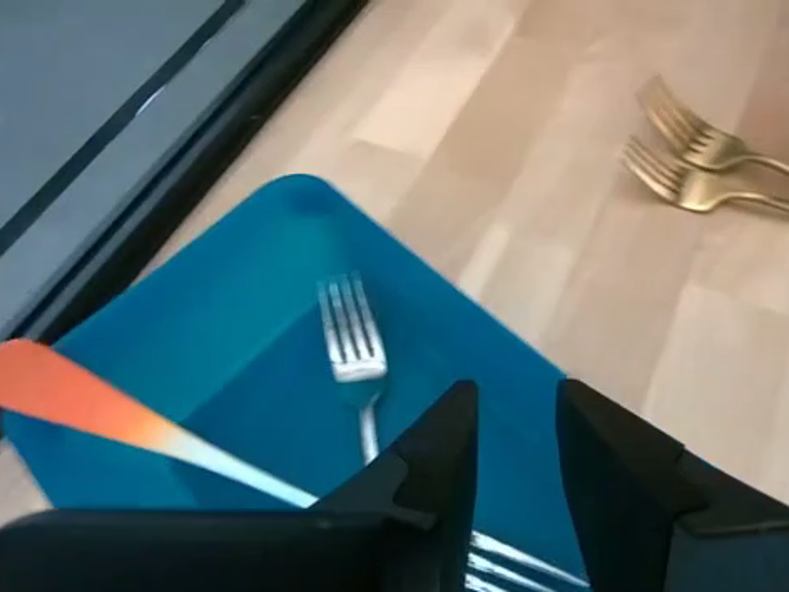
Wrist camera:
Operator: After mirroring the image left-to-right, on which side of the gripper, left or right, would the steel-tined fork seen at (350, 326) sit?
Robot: right
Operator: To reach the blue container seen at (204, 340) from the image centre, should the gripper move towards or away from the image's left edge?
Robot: towards
